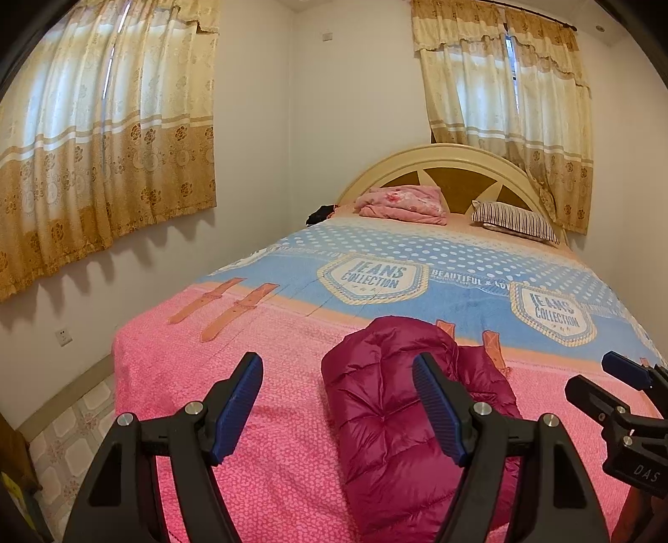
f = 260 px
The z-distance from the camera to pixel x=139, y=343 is forty-two centimetres.
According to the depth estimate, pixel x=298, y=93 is one hundred ninety-nine centimetres from the camera.
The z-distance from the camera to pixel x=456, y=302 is sixty centimetres.
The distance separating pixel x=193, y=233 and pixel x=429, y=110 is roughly one hundred ninety centimetres.
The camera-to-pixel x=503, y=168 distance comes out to one hundred forty-eight centimetres.
